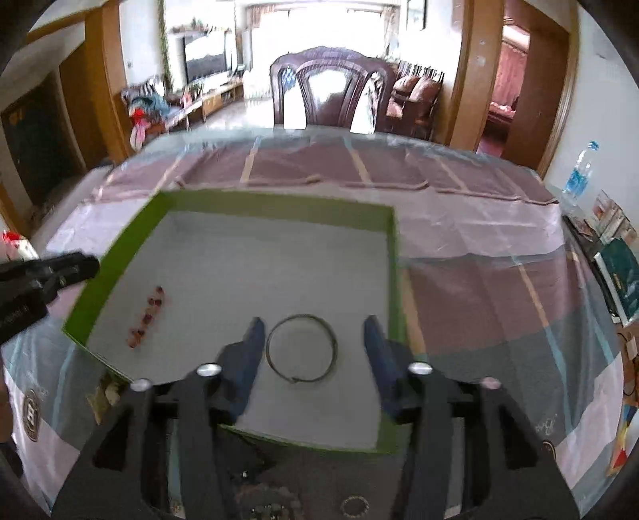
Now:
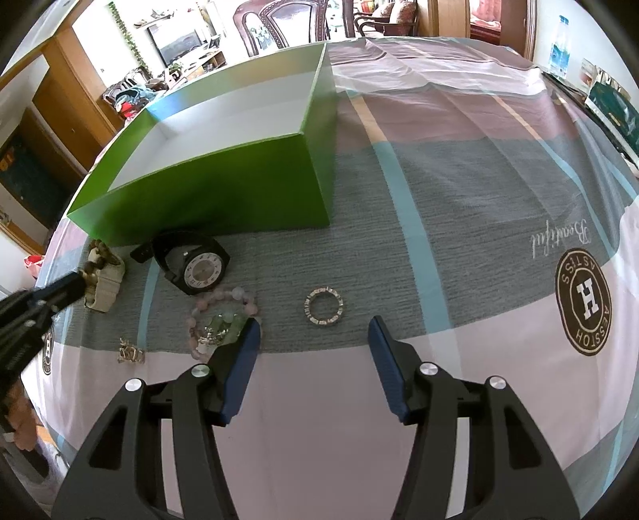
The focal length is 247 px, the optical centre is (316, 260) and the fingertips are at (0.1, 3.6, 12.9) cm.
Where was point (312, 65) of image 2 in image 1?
[370, 225]
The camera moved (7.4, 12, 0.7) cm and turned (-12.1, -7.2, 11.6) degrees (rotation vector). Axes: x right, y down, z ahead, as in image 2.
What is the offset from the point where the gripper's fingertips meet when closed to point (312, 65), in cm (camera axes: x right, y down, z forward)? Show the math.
Same point in image 1: (370, 225)
Lens distortion: too large to triangulate
Estimated depth ≈ 21.2 cm
Right of the camera ≈ -0.5 cm
Down from the camera ≈ -21.8 cm
Offset = (right, down, depth) − fingertips = (-0.5, -21.8, 21.2) − (0.1, 3.6, 12.9) = (-0.6, -25.4, 8.3) cm
Between the fingers? no
